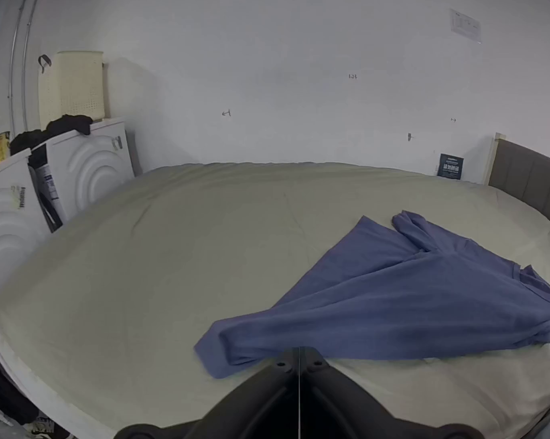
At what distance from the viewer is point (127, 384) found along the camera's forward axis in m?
0.200

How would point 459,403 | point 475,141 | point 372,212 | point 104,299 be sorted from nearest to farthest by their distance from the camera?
1. point 459,403
2. point 104,299
3. point 372,212
4. point 475,141

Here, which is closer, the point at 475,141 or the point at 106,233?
the point at 106,233

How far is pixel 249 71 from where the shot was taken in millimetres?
1033

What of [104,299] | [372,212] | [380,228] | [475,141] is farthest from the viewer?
[475,141]

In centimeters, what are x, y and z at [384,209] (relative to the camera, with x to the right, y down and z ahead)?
(31.0, -3.4, 60.0)

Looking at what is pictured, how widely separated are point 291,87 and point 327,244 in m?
0.944

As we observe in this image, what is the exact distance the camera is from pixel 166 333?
276mm

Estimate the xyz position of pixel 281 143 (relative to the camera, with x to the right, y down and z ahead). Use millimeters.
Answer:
(31, -410, 1191)

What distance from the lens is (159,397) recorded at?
0.191 metres

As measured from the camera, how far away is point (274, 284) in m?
0.361

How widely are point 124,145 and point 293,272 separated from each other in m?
1.266

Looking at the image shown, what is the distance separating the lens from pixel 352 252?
42.2 cm

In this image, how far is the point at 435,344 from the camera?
22.1cm

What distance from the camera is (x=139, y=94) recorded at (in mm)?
1120

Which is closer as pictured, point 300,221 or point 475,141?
point 300,221

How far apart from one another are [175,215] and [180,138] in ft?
2.691

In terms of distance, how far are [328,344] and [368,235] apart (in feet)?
0.972

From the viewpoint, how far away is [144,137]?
1248mm

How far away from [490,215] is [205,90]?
143.5 cm

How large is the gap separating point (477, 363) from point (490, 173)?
4.582ft

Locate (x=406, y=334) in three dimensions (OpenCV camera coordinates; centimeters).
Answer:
(17.5, 15.0, 24.2)
